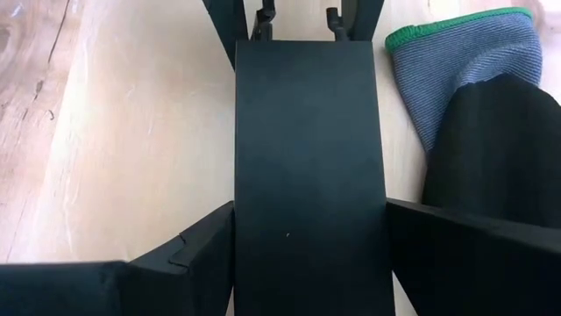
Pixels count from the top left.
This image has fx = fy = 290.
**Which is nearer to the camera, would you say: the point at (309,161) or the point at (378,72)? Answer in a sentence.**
Of the point at (309,161) and the point at (378,72), nearest the camera position is the point at (309,161).

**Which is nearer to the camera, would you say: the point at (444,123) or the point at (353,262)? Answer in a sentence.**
Of the point at (444,123) and the point at (353,262), nearest the camera position is the point at (353,262).

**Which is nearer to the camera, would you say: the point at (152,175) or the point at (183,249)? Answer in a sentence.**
Of the point at (152,175) and the point at (183,249), nearest the camera position is the point at (183,249).

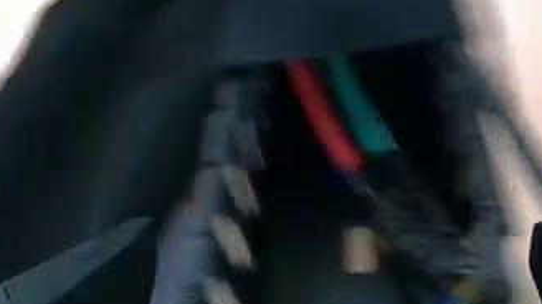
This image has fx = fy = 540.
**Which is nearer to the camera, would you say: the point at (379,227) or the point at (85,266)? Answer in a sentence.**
Of the point at (379,227) and the point at (85,266), nearest the camera position is the point at (85,266).

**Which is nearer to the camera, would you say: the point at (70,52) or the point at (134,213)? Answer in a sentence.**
Of the point at (70,52) and the point at (134,213), nearest the camera position is the point at (134,213).

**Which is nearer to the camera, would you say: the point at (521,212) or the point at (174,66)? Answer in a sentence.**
Of the point at (521,212) and the point at (174,66), nearest the camera position is the point at (521,212).

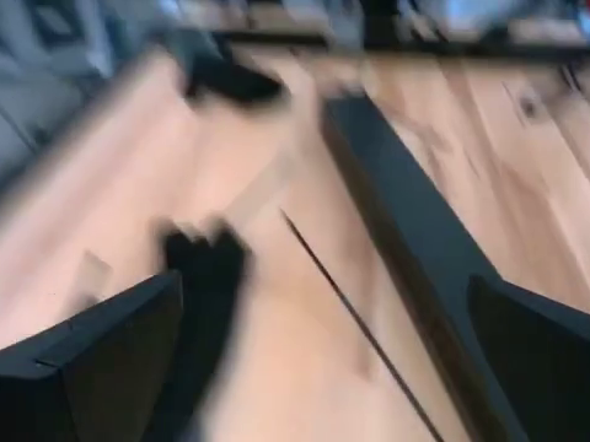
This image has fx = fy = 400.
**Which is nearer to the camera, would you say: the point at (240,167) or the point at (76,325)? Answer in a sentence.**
Of the point at (240,167) and the point at (76,325), nearest the camera position is the point at (76,325).

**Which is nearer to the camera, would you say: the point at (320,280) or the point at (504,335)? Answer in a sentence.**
Of the point at (320,280) and the point at (504,335), nearest the camera position is the point at (504,335).

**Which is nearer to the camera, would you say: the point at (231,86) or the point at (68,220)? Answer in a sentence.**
Of the point at (231,86) and the point at (68,220), nearest the camera position is the point at (68,220).

